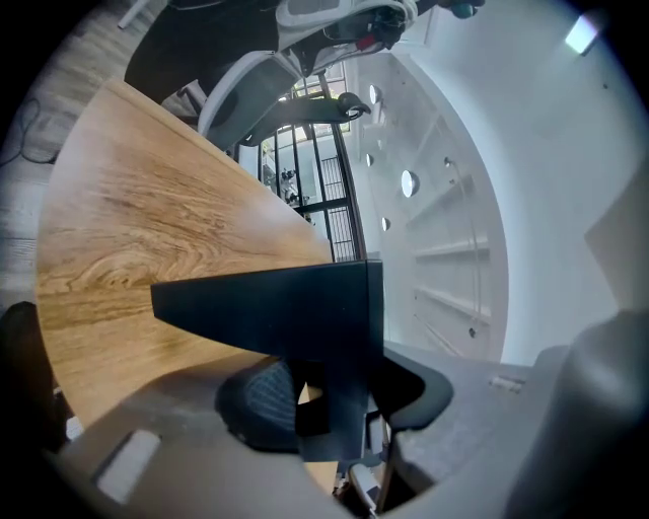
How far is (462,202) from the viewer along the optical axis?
238.6 centimetres

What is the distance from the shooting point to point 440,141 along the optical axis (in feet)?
7.496

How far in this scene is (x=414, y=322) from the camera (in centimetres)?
458.1

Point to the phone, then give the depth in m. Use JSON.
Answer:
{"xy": [275, 303], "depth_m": 0.072}

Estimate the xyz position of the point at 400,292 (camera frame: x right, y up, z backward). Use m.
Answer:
(2.502, -1.089, -4.944)

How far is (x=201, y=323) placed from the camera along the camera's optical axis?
3.29 inches

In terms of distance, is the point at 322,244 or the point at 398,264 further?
the point at 398,264

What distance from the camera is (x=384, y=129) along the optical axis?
3.421 m

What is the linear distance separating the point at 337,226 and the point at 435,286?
3.626m

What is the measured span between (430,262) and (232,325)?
5.053 m

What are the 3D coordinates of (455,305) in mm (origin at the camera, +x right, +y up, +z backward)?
(2923, -1020, -2819)

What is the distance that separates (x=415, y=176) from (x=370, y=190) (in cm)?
284.8

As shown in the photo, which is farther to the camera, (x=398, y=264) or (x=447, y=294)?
(x=398, y=264)

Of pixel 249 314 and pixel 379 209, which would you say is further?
pixel 379 209

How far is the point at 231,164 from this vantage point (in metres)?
0.187

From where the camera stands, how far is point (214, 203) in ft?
0.516

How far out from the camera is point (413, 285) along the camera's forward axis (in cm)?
488.1

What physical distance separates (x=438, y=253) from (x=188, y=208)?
4.702 metres
